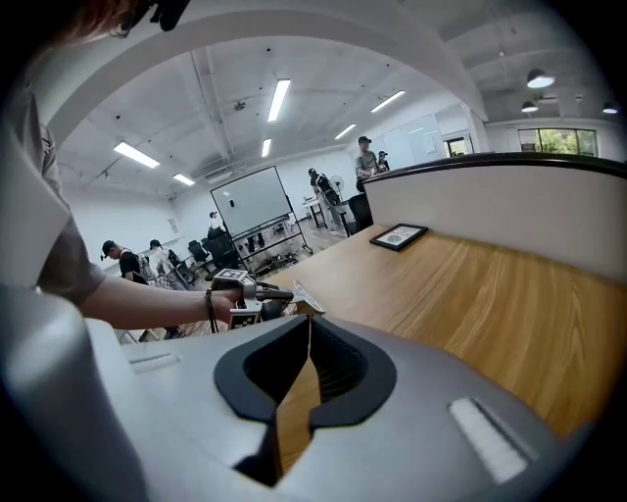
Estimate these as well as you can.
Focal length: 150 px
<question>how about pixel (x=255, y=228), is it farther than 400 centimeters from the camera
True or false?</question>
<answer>False</answer>
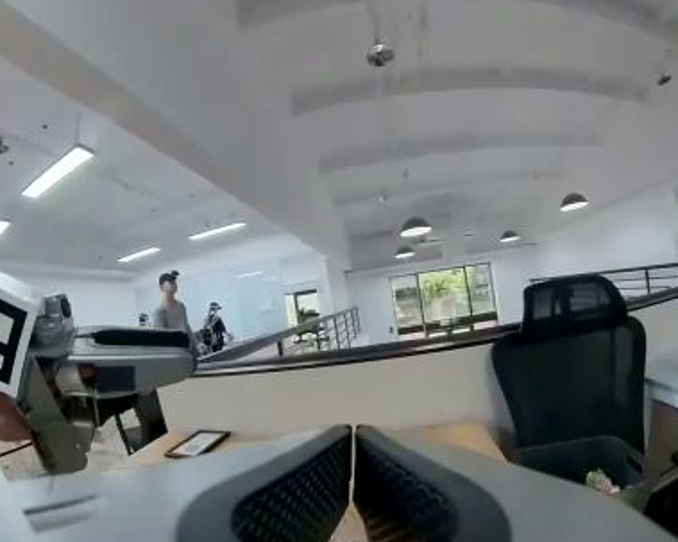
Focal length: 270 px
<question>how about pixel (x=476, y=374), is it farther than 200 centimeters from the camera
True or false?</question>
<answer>False</answer>
